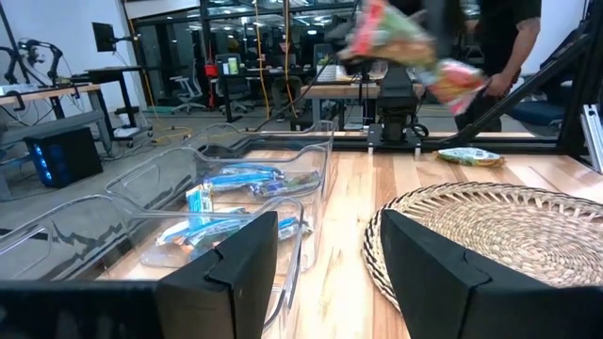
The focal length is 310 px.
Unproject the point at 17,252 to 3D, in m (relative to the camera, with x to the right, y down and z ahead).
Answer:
(-0.270, 0.075, 0.285)

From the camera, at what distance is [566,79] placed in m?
0.62

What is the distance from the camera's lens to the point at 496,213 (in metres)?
0.44

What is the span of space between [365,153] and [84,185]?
3.11 m

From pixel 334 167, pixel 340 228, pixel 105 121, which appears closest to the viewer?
pixel 340 228

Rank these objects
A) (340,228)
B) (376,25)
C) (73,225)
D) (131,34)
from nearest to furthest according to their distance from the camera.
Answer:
(376,25) → (73,225) → (340,228) → (131,34)

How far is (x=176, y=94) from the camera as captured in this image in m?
4.91

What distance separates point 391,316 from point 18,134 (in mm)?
3691

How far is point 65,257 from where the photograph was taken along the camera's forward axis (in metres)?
0.33

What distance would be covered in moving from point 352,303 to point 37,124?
387.0cm

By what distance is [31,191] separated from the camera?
280.1 centimetres

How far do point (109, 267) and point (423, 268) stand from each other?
41.1 centimetres

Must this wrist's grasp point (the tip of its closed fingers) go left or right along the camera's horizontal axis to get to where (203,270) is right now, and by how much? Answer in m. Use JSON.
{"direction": "left", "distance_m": 0.031}

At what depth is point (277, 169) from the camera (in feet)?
1.96

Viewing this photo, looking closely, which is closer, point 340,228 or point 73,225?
point 73,225

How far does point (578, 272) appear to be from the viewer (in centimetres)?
32.2

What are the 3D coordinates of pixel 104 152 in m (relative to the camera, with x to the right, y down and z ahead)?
(-2.407, -0.250, 3.644)

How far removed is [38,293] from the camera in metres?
0.04

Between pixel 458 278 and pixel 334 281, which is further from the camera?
pixel 334 281

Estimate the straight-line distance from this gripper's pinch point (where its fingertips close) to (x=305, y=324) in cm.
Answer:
21.6

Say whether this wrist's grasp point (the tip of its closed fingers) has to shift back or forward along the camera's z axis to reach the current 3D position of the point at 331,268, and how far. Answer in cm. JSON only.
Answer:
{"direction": "forward", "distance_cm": 25.1}

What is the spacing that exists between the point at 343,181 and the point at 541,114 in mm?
2738

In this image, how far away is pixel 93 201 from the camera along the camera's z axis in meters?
0.33

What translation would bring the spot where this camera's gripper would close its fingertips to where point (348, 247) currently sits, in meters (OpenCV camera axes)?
(0.048, 0.078, 0.289)

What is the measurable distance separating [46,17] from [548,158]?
4.99 meters

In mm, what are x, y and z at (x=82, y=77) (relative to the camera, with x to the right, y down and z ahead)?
(-2532, -1089, 3450)

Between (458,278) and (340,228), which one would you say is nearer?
(458,278)
